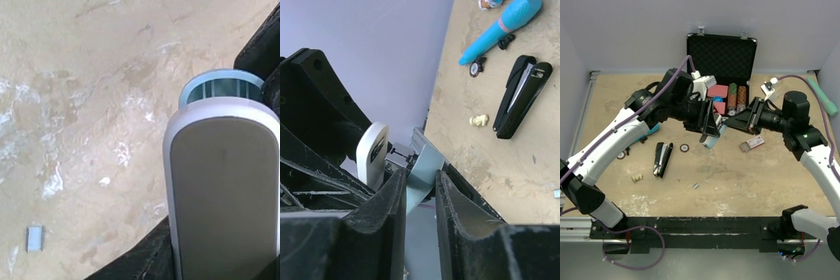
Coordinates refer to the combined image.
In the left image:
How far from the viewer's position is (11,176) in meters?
0.402

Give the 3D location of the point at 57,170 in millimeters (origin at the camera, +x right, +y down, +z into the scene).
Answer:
(-70, 27, 417)

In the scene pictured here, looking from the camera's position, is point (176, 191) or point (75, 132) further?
point (75, 132)

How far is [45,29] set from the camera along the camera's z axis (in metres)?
0.401

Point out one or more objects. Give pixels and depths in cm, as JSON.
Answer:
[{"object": "staples", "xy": [35, 238], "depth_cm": 41.5}]

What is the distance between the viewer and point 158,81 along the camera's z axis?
0.448 m

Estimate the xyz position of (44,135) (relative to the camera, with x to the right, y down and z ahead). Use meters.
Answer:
(-0.079, -0.004, 0.409)

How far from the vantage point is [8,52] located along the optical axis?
1.282 ft

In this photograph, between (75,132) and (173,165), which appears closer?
(173,165)

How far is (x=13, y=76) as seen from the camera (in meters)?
0.395

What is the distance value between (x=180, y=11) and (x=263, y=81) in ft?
1.131

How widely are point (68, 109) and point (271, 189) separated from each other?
0.333 meters

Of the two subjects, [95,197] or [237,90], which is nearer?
[237,90]

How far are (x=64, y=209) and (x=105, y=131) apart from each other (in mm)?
81

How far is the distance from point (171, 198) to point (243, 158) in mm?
20

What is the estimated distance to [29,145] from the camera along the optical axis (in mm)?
405

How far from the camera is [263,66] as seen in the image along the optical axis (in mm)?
133

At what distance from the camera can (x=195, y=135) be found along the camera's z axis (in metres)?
0.096
